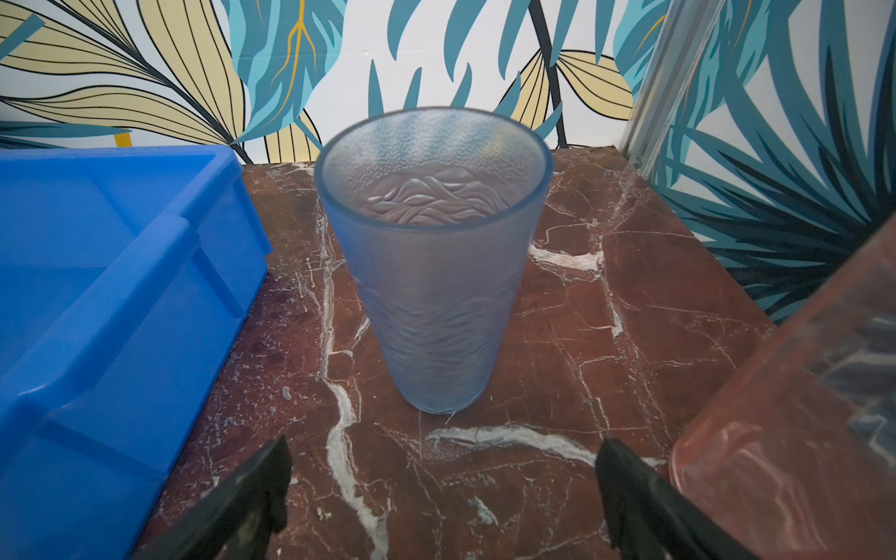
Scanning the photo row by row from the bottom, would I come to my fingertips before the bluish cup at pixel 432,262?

Yes

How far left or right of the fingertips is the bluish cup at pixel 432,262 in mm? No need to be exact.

Left 1 mm

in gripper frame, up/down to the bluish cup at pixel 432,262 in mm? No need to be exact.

Up 48 mm

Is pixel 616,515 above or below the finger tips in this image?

Below

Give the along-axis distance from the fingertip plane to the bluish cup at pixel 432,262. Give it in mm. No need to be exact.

~24 mm

